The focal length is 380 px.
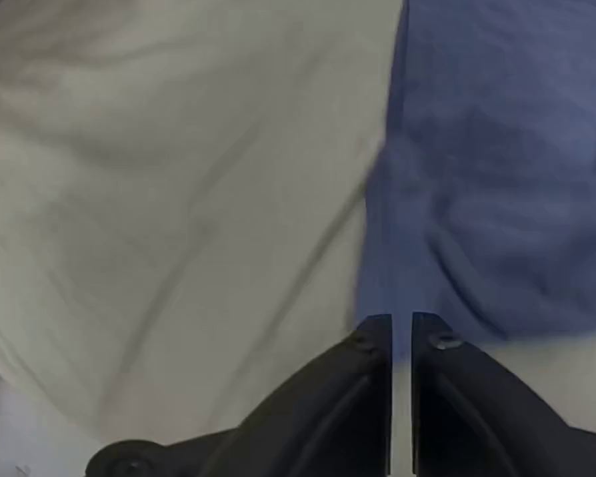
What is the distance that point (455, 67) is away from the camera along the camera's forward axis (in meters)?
0.229

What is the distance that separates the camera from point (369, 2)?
26.1cm

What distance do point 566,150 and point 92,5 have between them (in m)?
0.415

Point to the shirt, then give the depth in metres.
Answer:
[576,144], 0.198 metres

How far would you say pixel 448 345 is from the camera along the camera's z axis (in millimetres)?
86

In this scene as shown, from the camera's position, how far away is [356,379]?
83mm

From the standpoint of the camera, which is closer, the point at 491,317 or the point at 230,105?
the point at 491,317

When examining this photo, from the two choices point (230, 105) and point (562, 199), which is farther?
point (230, 105)

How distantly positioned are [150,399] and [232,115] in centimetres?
16.2

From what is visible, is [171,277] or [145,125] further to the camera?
[145,125]

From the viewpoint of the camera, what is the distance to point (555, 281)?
170 mm

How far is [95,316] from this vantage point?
7.11 inches

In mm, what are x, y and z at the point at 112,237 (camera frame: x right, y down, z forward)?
(-101, 3, 196)

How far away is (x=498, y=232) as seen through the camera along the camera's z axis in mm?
180

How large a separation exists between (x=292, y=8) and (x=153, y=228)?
0.196 m

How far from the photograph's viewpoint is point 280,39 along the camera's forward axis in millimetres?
247

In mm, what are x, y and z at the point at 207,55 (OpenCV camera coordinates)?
(-69, -124, 245)

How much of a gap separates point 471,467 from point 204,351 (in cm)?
13.1
